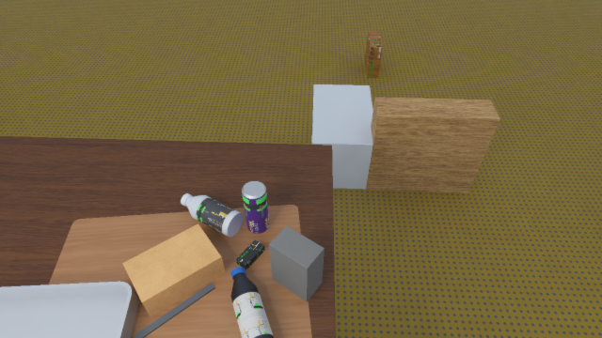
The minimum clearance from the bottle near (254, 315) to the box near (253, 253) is 0.014 metres.
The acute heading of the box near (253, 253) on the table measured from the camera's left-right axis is 54°.
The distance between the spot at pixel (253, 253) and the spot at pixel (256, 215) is 0.083 metres.
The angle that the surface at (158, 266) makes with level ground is 0°.
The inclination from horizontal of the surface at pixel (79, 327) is 0°.
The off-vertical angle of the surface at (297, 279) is 0°.
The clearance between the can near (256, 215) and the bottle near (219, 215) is 0.008 metres.
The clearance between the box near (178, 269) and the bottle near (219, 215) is 0.028 metres.
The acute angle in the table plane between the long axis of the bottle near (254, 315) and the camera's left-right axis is 69°.
